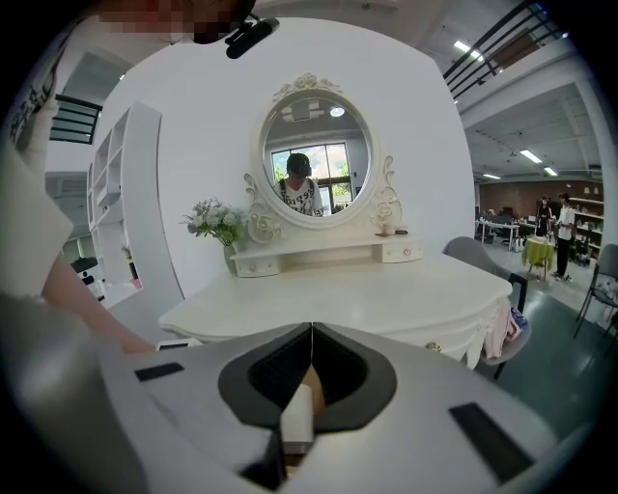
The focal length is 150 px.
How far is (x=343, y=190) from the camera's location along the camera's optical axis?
1.902ft

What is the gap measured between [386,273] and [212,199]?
2.546 feet

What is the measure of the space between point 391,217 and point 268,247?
1.705 feet

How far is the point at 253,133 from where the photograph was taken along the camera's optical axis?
492 mm

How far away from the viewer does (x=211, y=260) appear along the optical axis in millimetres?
668

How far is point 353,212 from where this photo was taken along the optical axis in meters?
0.560

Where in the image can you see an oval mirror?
(314, 145)

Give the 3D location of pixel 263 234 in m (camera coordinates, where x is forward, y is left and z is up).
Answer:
(0.597, 0.204, 0.067)

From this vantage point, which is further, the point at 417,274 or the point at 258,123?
the point at 258,123

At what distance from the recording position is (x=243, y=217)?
54.0 cm

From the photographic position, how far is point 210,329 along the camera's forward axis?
27.2 cm

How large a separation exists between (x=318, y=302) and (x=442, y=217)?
73.0 centimetres

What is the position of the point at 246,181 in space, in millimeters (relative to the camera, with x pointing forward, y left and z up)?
(551, 272, 290)

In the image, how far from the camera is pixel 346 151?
1.781ft

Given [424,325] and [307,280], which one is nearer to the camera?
[424,325]

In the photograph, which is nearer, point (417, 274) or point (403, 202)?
point (417, 274)

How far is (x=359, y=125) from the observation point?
1.636 ft

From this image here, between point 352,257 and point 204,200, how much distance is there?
74.4cm

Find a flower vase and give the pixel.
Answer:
(230,262)

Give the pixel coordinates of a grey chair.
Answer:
(483, 258)
